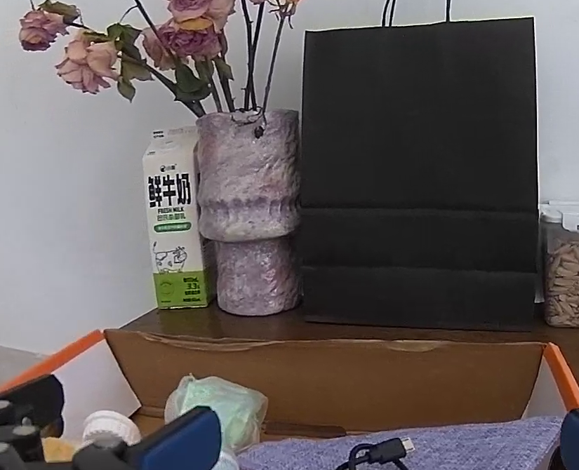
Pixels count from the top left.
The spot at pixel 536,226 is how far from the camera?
It's 489 millimeters away.

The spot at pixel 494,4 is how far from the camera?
It's 573 millimeters away.

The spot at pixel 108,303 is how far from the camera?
It's 884 millimeters away.

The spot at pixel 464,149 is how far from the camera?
It's 513 millimeters away.

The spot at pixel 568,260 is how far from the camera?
It's 490 millimeters away.

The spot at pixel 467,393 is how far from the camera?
It's 317 millimeters away.

